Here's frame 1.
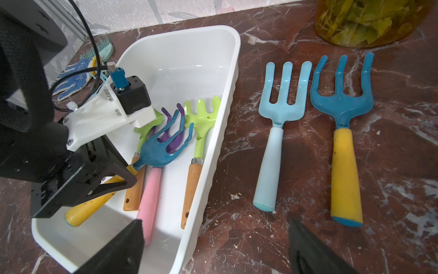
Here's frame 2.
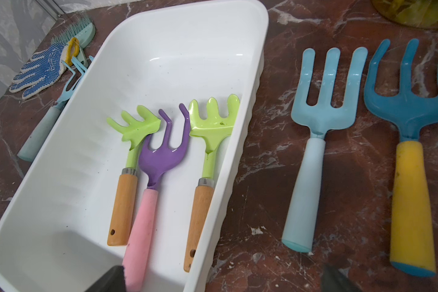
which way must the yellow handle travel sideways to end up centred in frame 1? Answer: left
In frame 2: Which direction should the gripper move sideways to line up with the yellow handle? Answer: right
